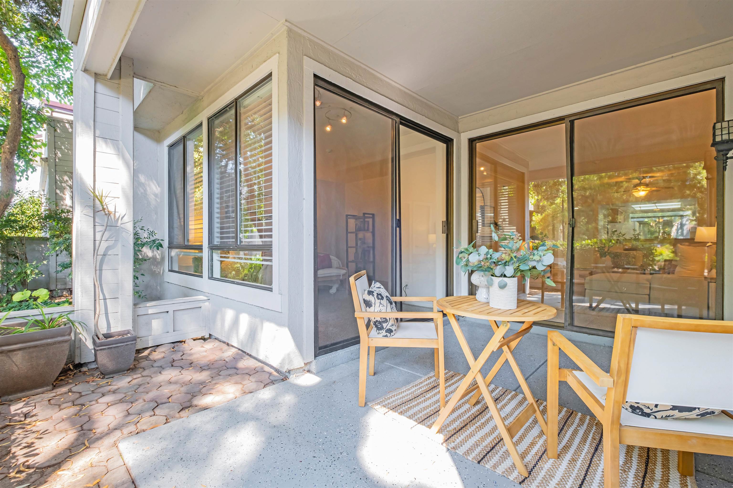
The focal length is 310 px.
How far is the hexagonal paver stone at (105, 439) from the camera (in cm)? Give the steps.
Edges: (89, 443), (121, 433)
Physical size ≈ 17.6 cm
Apparent size = sqrt((121 - 89)^2 + (443 - 433)^2) = 34 px
Distance from the camera = focal length * physical size / apparent size = 310 * 17.6 / 34 = 160.5 cm
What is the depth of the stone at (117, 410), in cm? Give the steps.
Edges: (104, 414), (132, 404)
Physical size ≈ 17.9 cm
Apparent size = sqrt((132 - 104)^2 + (414 - 404)^2) = 30 px
Distance from the camera = focal length * physical size / apparent size = 310 * 17.9 / 30 = 185.0 cm
